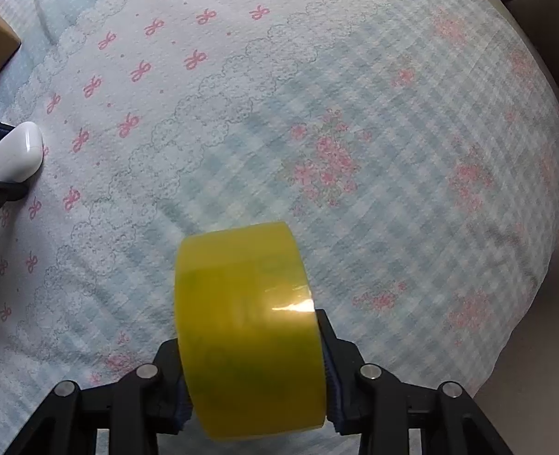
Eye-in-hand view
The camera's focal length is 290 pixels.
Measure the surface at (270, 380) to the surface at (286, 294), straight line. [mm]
26 mm

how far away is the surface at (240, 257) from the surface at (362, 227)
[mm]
100 mm

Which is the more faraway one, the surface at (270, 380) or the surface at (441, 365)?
the surface at (441, 365)

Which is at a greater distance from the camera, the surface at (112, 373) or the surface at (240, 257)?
the surface at (112, 373)

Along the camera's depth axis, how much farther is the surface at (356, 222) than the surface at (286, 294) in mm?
87 mm

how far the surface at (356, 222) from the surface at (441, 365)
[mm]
140 mm

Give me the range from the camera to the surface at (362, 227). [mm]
169 mm

